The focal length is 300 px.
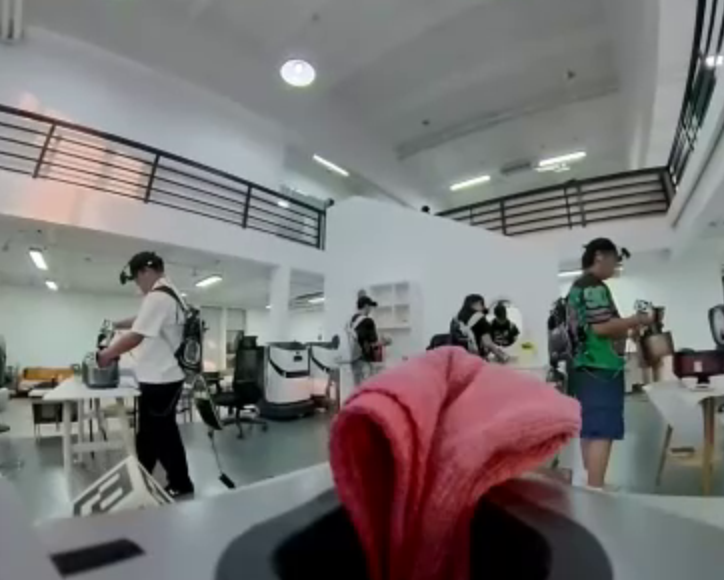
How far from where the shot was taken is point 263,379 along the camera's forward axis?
377.2cm

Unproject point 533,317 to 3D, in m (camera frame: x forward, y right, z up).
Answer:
(3.001, 1.907, -0.287)

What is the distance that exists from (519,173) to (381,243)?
500.6 cm

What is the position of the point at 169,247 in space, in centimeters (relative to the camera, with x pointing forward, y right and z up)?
(363.8, -244.5, 55.8)

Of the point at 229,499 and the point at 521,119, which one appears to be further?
the point at 521,119

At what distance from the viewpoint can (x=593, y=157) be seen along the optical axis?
5765 mm

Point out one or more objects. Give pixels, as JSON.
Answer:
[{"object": "pinkish-red cloth", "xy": [427, 485]}]

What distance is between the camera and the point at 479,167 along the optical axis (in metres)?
7.148

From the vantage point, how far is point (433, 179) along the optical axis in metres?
7.968

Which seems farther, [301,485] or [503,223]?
[503,223]

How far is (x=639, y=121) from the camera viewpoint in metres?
3.811

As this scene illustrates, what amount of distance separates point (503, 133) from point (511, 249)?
4.183 meters

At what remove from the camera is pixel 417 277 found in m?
3.997

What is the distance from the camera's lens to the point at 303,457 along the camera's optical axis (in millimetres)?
2511

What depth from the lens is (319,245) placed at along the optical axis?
18.335 feet

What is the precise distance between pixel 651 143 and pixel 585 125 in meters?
1.557

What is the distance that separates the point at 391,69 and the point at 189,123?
354.2cm

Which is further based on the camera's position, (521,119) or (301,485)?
(521,119)
